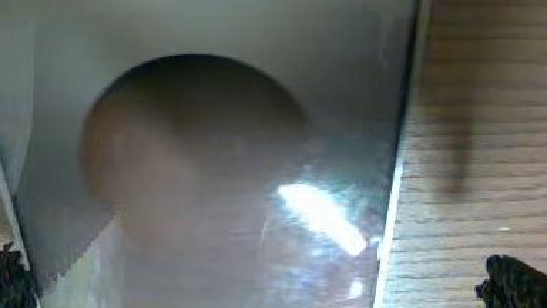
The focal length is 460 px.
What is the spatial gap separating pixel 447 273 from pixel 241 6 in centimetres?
8.5

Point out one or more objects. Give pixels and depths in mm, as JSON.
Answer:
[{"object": "phone", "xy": [193, 117], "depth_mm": 86}]

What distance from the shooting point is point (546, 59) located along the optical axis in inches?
3.61

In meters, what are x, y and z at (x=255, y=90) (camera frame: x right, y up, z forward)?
(-0.003, 0.012, 0.084)

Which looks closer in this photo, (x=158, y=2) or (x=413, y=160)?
(x=158, y=2)

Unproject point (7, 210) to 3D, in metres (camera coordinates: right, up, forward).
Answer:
(-0.057, -0.012, 0.099)

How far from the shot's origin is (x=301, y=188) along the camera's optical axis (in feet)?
0.32

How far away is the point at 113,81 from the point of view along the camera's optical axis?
0.265 feet

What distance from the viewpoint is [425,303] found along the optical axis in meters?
0.12

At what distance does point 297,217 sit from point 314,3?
4.6 cm

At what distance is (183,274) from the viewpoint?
10.3 cm

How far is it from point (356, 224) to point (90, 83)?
0.06 meters

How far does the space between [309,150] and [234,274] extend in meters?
0.03

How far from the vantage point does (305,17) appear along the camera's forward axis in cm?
7.7

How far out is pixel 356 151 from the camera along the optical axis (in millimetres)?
93

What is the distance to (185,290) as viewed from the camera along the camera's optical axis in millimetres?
105

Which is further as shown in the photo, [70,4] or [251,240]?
[251,240]

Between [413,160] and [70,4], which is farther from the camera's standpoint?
[413,160]
